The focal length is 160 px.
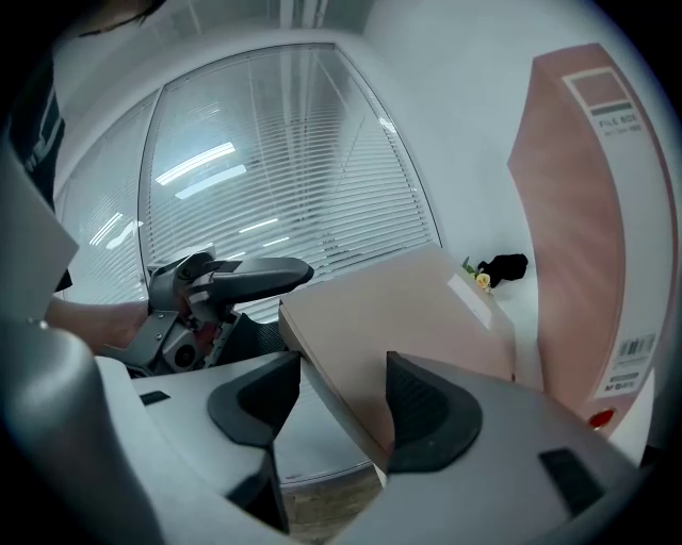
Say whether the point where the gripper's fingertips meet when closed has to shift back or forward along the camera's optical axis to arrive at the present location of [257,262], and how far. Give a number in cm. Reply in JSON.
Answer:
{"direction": "forward", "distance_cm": 2.2}

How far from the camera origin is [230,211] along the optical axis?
1.438 feet

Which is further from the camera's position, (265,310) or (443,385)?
(265,310)

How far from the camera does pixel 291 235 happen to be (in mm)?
485

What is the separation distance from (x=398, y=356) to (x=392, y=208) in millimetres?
588

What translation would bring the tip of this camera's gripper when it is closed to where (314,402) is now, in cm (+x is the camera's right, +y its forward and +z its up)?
(-8.3, 32.7, -36.6)

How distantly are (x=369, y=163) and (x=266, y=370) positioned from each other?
2.268ft

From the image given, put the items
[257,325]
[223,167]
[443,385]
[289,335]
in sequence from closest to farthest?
[443,385], [289,335], [257,325], [223,167]

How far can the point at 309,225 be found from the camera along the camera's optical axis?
498 millimetres

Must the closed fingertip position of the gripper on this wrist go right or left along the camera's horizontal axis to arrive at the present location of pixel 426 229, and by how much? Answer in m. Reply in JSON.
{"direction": "right", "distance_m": 0.340}

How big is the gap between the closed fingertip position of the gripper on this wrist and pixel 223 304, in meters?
0.097

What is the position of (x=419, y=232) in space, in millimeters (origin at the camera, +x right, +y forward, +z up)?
(300, 589, 159)

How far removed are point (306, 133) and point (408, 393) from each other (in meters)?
0.739

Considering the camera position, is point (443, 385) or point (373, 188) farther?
point (373, 188)

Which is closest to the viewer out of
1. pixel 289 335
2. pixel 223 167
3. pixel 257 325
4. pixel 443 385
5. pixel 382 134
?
pixel 443 385

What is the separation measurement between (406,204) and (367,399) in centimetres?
65.2

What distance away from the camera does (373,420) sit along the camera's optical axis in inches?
2.89

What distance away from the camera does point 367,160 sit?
549mm

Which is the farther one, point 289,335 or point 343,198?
point 343,198

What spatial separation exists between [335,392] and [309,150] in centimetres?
66.6

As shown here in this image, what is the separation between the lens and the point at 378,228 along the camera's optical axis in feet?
1.812

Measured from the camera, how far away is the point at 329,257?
511mm

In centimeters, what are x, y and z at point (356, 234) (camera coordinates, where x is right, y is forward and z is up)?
(4.6, 53.3, 12.9)

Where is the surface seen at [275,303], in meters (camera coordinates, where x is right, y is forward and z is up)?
(-0.209, 0.473, -0.096)

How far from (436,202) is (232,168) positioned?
2.477ft

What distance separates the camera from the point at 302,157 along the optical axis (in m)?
0.487

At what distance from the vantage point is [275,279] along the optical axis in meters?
0.119
